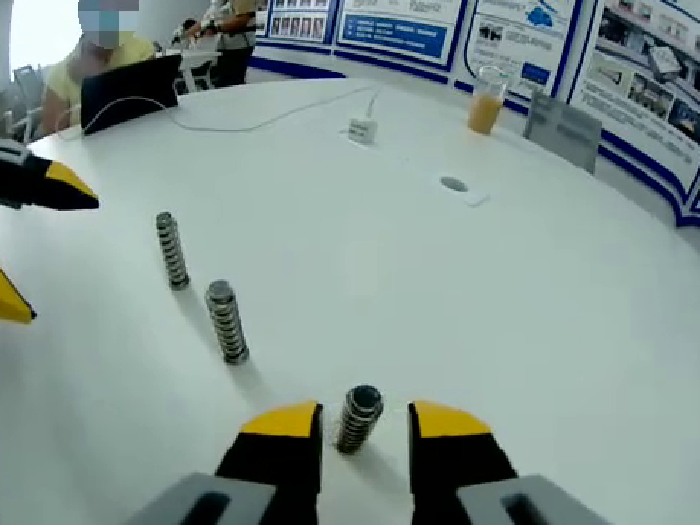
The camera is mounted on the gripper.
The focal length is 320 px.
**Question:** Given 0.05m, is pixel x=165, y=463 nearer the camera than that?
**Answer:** no

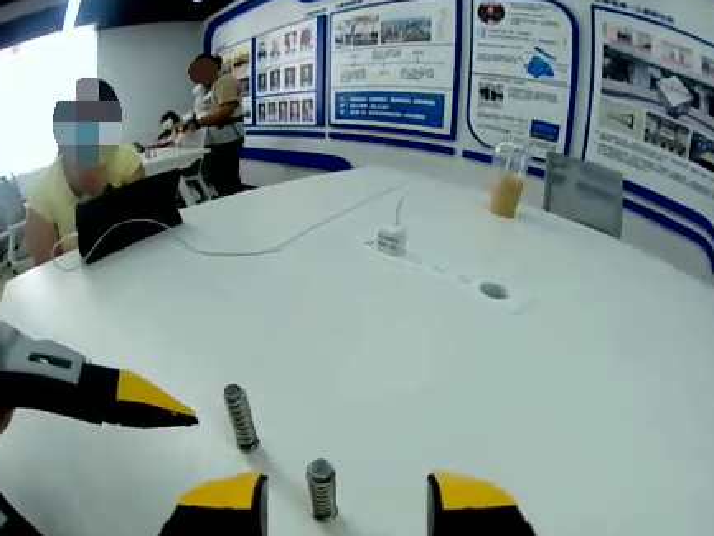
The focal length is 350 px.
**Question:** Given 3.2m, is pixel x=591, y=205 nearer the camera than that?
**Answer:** yes

